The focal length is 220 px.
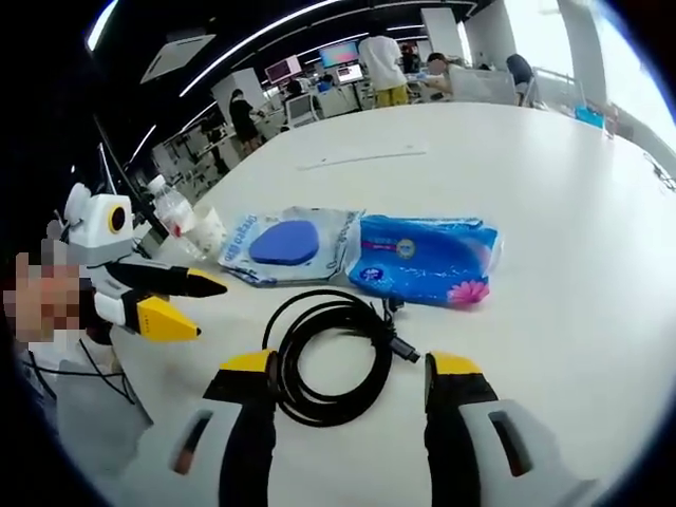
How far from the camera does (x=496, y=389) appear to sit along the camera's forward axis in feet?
0.38

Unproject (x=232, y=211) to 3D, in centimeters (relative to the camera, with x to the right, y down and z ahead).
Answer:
(-26.6, -10.4, 46.0)

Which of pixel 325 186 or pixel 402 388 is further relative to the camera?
pixel 325 186

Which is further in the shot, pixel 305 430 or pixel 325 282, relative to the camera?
pixel 325 282

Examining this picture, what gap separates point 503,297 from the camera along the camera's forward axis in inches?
6.41

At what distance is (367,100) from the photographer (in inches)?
123.31

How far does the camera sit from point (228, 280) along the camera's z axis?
289 millimetres

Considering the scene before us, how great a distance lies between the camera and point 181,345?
0.23m

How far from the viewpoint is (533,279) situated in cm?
16.1

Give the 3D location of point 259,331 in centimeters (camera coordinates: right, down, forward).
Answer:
(-9.5, 7.9, 21.5)

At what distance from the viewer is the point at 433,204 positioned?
0.902ft

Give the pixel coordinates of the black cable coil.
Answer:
(327, 354)

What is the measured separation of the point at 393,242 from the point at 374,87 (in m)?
2.65

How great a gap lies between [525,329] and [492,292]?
0.05 metres

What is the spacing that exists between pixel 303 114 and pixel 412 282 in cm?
309.8

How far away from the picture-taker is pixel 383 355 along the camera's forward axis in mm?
154

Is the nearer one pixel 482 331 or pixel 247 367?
pixel 247 367

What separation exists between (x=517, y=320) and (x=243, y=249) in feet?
1.16
